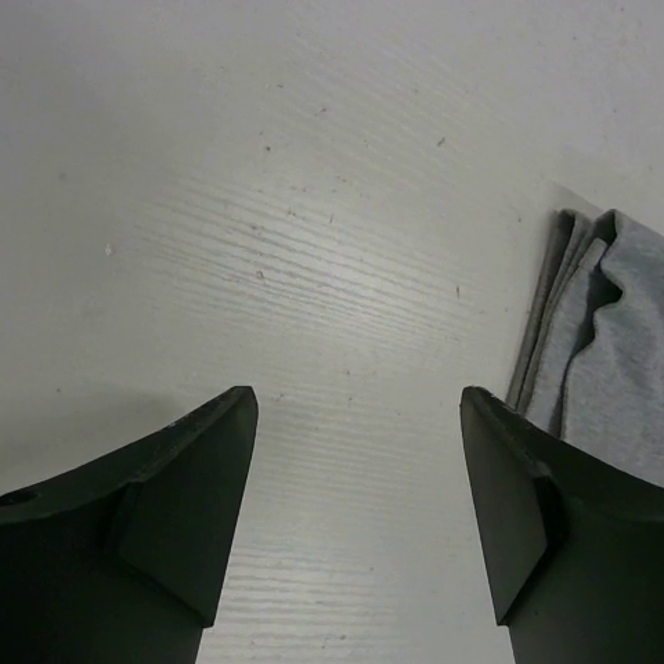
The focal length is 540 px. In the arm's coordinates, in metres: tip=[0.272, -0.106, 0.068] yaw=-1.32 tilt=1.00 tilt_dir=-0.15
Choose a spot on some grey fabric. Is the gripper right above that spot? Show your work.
Grey fabric: at (649, 367)
Going straight down, the gripper lands at: (279, 386)
Gap right in the image ≈ 0.192 m
Gap up in the image ≈ 0.003 m
Image right, in the arm's axes = (cos(yaw), sin(yaw)) = (cos(-1.32), sin(-1.32)) = (0.248, -0.969)
Image up, in the arm's axes = (-sin(yaw), cos(yaw)) = (0.969, 0.248)
Move = gap right × image right + gap up × image up = 0.192 × (0.248, -0.969) + 0.003 × (0.969, 0.248) = (0.051, -0.185) m
New position = tip + move = (0.272, -0.106) + (0.051, -0.185) = (0.323, -0.291) m
Length of the move = √(0.051² + (-0.185)²) = 0.192 m
Lined up (within 0.02 m)? 0.192 ≥ 0.02, so no
